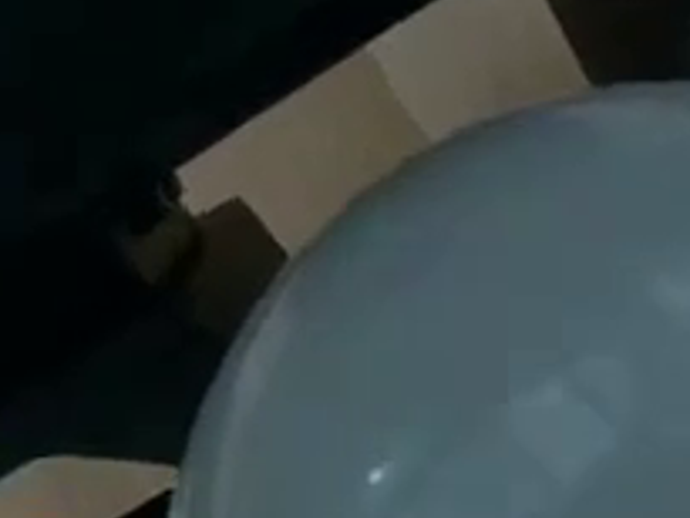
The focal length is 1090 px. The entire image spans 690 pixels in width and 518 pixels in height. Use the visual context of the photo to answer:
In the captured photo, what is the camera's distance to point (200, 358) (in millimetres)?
113

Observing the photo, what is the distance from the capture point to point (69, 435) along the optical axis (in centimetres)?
11.1

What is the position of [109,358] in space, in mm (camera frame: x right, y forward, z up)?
(-22, 108, -9)

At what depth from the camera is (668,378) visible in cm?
5.7

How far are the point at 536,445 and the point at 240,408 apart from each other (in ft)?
0.067

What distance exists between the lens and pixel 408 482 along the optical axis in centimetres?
6.0

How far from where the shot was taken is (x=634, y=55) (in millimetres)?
109

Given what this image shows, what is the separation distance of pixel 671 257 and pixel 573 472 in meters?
0.013

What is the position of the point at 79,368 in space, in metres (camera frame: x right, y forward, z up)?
(-0.025, 0.108, -0.010)

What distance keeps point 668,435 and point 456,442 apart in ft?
0.038

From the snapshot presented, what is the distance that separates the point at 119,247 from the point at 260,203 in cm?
10.4

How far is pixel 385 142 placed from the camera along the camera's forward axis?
213 millimetres

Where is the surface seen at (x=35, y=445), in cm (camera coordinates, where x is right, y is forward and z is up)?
(-2.9, 11.0, -1.8)

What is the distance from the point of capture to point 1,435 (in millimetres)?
109

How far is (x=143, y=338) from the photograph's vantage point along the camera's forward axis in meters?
0.109

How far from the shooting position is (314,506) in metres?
0.062
